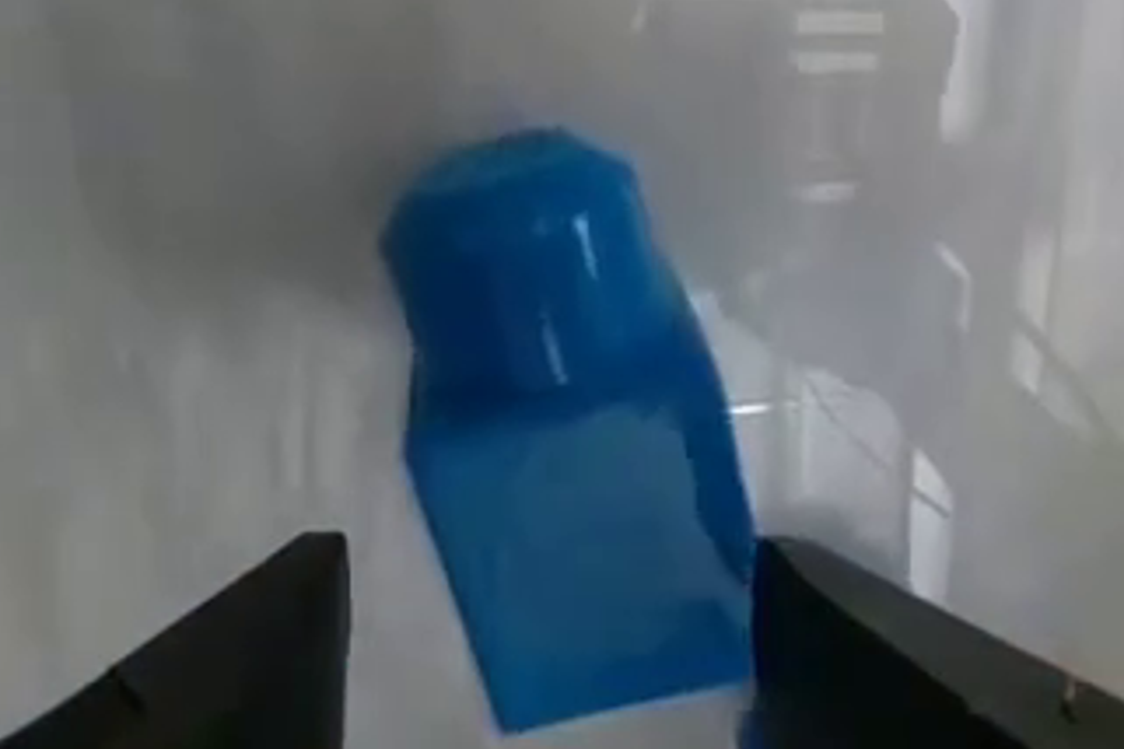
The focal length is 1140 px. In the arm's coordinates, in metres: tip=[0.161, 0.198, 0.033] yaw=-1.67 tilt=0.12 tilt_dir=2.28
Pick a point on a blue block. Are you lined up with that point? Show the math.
Blue block: at (547, 474)
Where the gripper would land: (567, 516)
Gap right in the image ≈ -0.002 m
Gap up in the image ≈ 0.005 m
Image right, in the arm's axes = (cos(yaw), sin(yaw)) = (cos(-1.67), sin(-1.67)) = (-0.099, -0.995)
Image up, in the arm's axes = (-sin(yaw), cos(yaw)) = (0.995, -0.099)
Move = gap right × image right + gap up × image up = -0.002 × (-0.099, -0.995) + 0.005 × (0.995, -0.099) = (0.005, 0.001) m
Goal = tip + move = (0.161, 0.198) + (0.005, 0.001) = (0.166, 0.199) m
Length of the move = √(0.005² + 0.001²) = 0.005 m
Lined up (within 0.02 m)? 0.005 < 0.02, so yes
